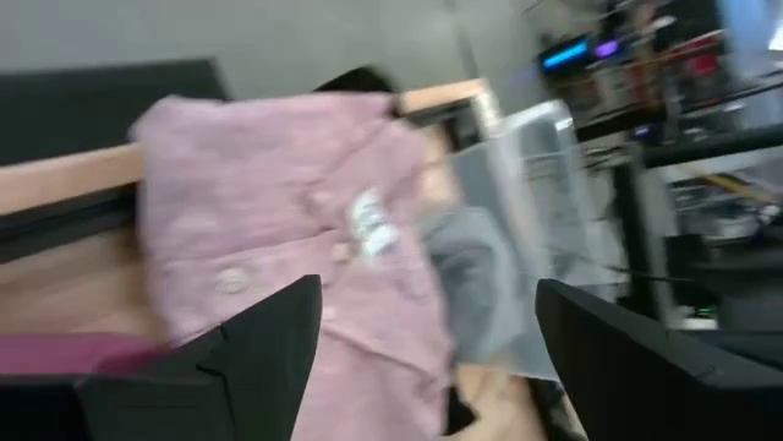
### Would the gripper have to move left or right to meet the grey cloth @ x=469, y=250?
Right.

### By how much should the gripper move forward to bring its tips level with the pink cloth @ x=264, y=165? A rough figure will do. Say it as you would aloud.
Five inches.

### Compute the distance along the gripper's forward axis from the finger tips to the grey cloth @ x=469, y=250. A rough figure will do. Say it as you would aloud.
Nine inches.

